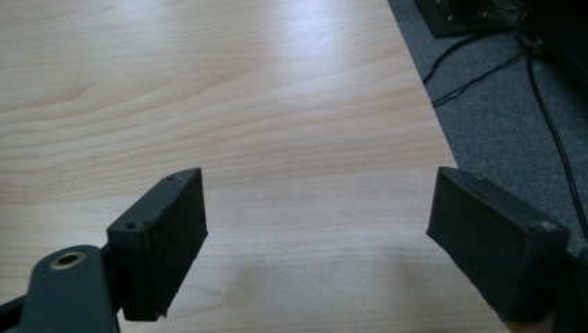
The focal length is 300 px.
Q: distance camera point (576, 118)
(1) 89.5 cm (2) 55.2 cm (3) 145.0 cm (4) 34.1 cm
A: 1
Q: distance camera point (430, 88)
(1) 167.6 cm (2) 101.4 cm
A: 2
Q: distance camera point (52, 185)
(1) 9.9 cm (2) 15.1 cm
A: 2
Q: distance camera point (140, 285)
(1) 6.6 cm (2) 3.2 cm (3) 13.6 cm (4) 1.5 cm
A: 1
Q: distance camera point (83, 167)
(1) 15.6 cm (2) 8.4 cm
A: 1
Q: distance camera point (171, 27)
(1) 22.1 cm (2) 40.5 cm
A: 1
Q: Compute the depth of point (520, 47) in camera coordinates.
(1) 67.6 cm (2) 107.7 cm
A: 2
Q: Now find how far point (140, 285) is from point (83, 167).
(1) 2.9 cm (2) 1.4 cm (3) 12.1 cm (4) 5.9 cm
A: 3
